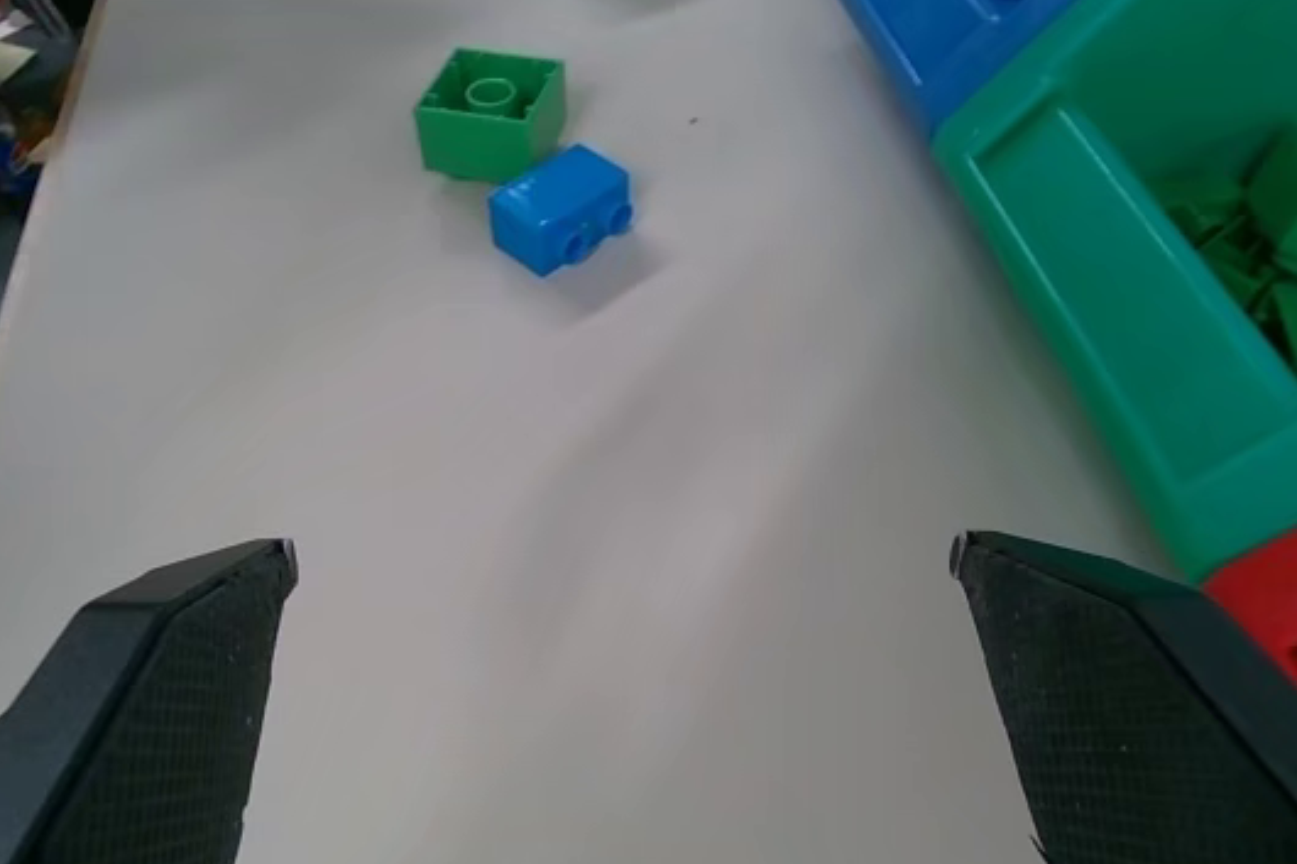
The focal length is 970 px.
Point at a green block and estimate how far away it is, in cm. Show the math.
Location: (490, 116)
Endpoints: (481, 178), (499, 55)
Apparent size = √((499 − 481)² + (178 − 55)²) = 124 px
Real size ≈ 3.5 cm
Distance = focal length × real size / apparent size = 970 × 3.5 / 124 = 27.4 cm
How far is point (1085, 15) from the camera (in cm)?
20.0
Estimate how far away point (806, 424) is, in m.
0.215
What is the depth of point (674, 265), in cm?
25.0
